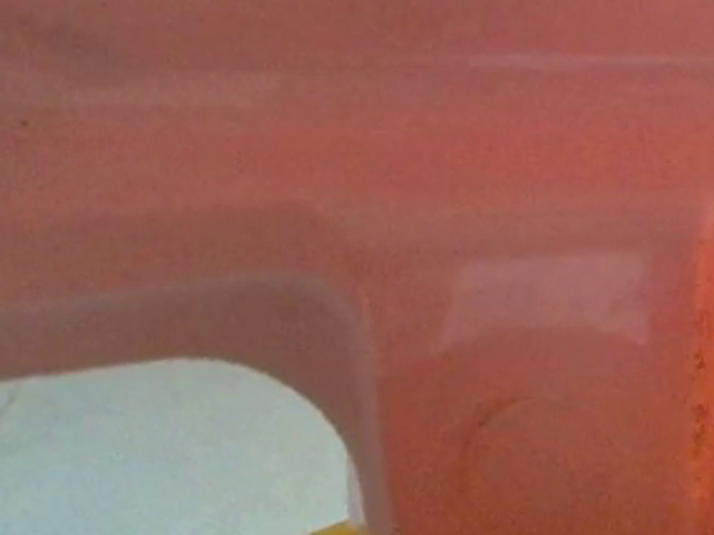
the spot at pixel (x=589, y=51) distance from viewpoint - 3.4in
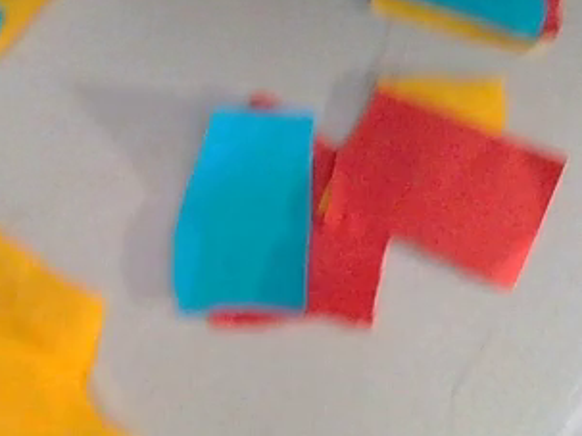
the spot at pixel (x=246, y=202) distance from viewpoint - 8.4in
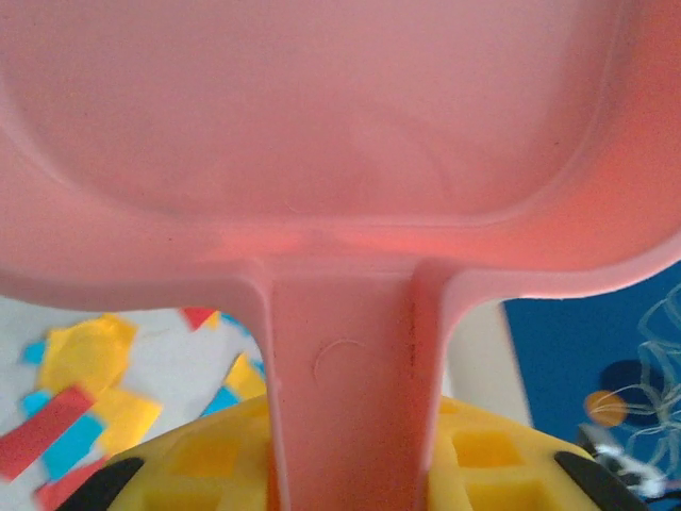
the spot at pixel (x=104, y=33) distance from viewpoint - 3.0in
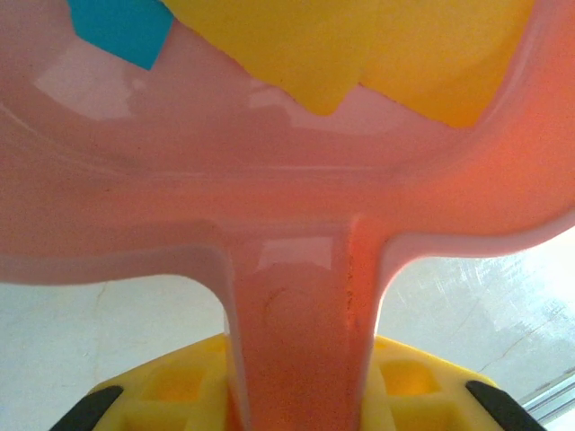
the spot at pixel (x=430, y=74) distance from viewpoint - 3.7in
